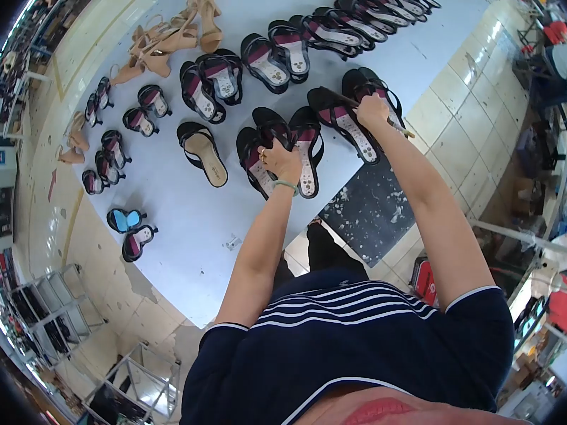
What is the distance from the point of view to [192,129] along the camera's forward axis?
587 mm

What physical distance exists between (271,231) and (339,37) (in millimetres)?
538

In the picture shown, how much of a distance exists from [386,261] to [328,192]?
3.301 ft

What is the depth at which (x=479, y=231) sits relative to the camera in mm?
1252

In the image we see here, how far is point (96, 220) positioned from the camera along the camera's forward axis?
1571mm

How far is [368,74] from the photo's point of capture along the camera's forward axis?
52.8cm

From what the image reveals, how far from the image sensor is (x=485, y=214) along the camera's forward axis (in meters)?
1.18

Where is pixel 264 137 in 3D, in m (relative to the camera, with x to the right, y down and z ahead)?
(-0.051, -0.197, 0.547)

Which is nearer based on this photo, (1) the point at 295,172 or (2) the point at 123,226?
(1) the point at 295,172

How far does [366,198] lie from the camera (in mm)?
660

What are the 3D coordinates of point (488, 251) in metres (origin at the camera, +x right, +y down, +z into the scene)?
(1.441, 0.304, 0.997)

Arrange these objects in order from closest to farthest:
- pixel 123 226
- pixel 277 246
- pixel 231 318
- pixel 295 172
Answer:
pixel 231 318, pixel 277 246, pixel 295 172, pixel 123 226

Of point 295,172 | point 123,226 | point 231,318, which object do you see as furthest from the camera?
point 123,226

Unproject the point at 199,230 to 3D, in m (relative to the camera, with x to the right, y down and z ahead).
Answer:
(-0.263, 0.058, 0.648)

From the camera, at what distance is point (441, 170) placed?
3.991 ft

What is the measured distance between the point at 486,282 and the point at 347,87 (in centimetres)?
56.0

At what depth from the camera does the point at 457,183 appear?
1209 mm

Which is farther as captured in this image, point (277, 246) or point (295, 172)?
point (295, 172)

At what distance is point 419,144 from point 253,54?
1226 mm

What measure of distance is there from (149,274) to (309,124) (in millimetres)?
764

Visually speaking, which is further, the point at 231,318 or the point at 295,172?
the point at 295,172

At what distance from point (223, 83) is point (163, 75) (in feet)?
1.07

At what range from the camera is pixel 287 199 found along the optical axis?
0.43m
